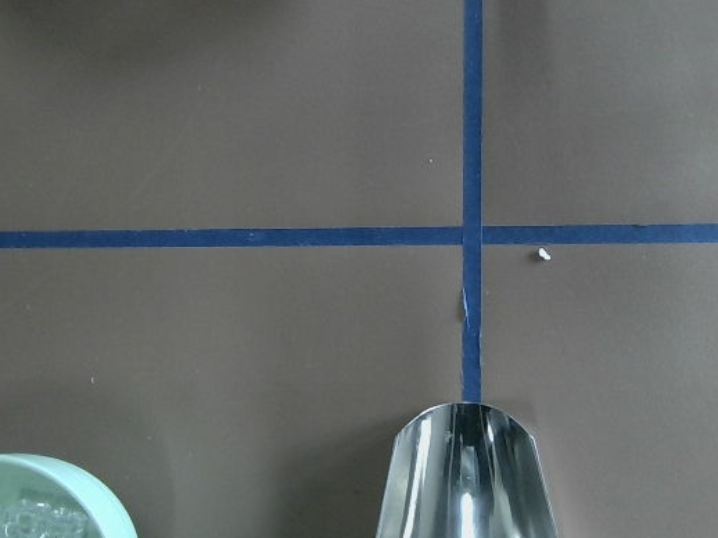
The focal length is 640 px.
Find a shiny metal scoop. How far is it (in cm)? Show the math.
Location: (466, 534)
Endpoints: (383, 503), (548, 503)
Span in pixels = 548 - 383 = 165 px
Actual span ≈ 8.3 cm
Distance = focal length * actual span / span in pixels = 640 * 8.3 / 165 = 32.2 cm
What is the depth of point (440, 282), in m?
0.348
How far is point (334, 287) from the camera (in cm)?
35.3
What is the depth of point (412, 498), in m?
0.323
